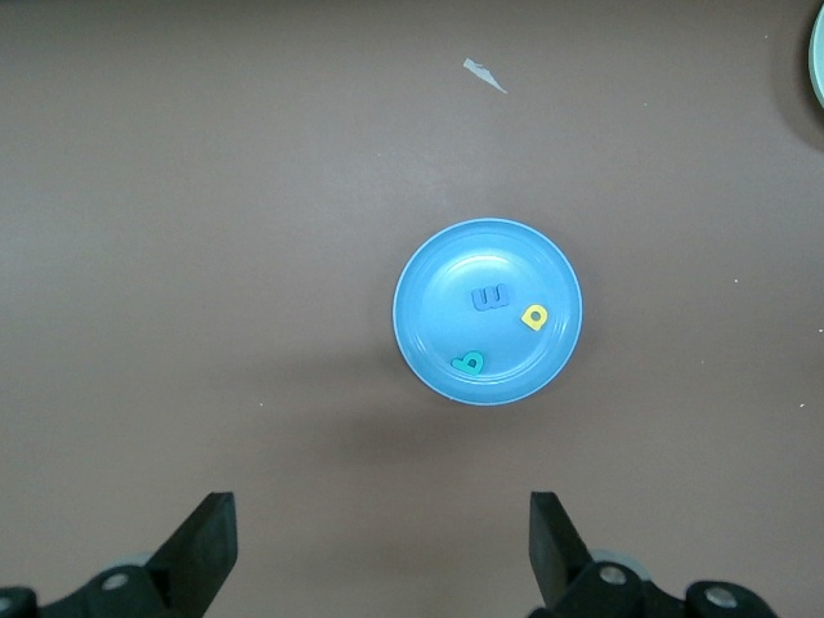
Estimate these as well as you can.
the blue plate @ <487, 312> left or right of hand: right
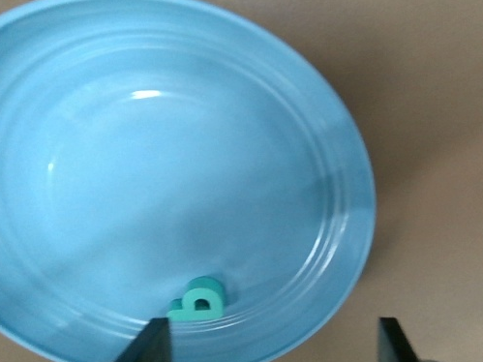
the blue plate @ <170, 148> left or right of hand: left
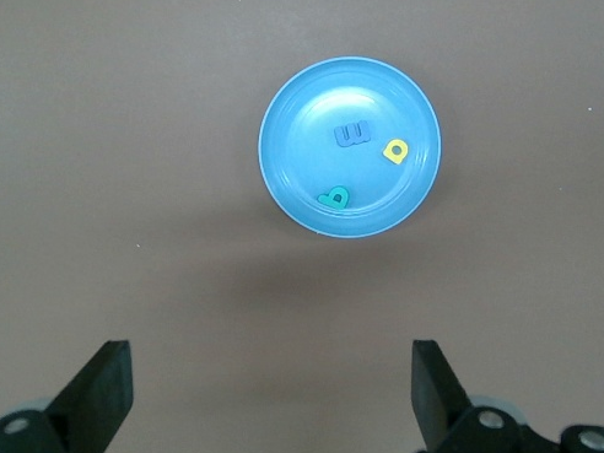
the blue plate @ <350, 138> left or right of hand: right
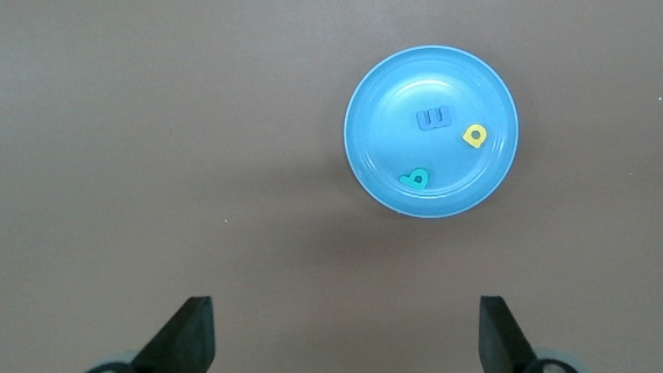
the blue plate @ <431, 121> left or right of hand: right
